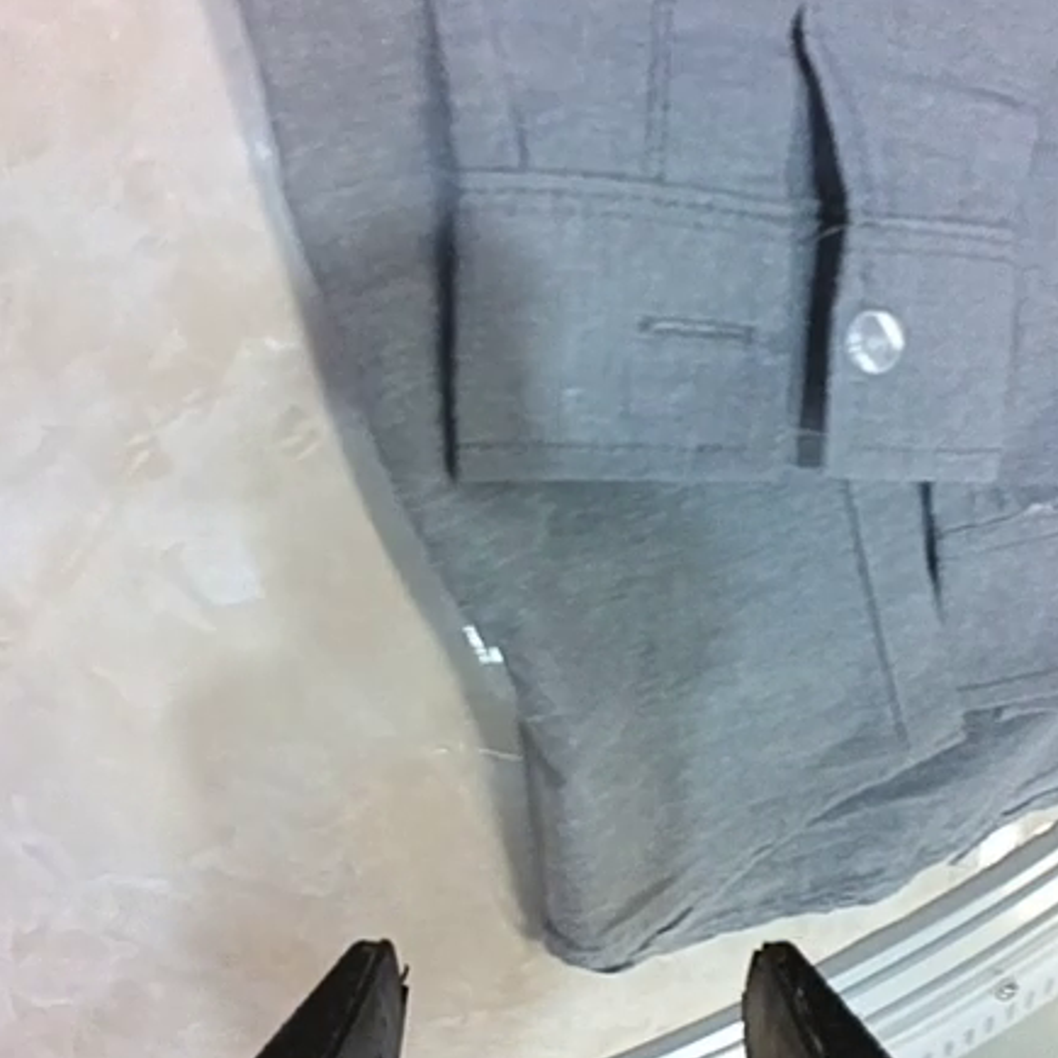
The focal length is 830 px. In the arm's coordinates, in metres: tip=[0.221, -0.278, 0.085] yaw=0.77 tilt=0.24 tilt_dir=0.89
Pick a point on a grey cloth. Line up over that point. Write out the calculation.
Grey cloth: pixel (774, 580)
Spot straight below the gripper: (477, 656)
Offset right in the picture ≈ 0.061 m
Offset up in the picture ≈ 0.014 m
Picture right, in the arm's axes = (cos(yaw), sin(yaw)) = (cos(0.77), sin(0.77)) = (0.718, 0.696)
Picture up, in the arm's axes = (-sin(yaw), cos(yaw)) = (-0.696, 0.718)
Move = offset right × picture right + offset up × picture up = 0.061 × (0.718, 0.696) + 0.014 × (-0.696, 0.718) = (0.034, 0.053) m
New position = tip + move = (0.221, -0.278) + (0.034, 0.053) = (0.255, -0.225) m
Length of the move = √(0.034² + 0.053²) = 0.063 m
Already lined up (within 0.02 m)? 0.063 ≥ 0.02, so no
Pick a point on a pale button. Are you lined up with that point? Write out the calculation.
Pale button: pixel (876, 339)
Spot straight below the gripper: (477, 656)
Offset right in the picture ≈ 0.074 m
Offset up in the picture ≈ 0.066 m
Picture right, in the arm's axes = (cos(yaw), sin(yaw)) = (cos(0.77), sin(0.77)) = (0.718, 0.696)
Picture up, in the arm's axes = (-sin(yaw), cos(yaw)) = (-0.696, 0.718)
Move = offset right × picture right + offset up × picture up = 0.074 × (0.718, 0.696) + 0.066 × (-0.696, 0.718) = (0.007, 0.099) m
New position = tip + move = (0.221, -0.278) + (0.007, 0.099) = (0.228, -0.179) m
Length of the move = √(0.007² + 0.099²) = 0.099 m
Lined up (within 0.02 m)? 0.099 ≥ 0.02, so no
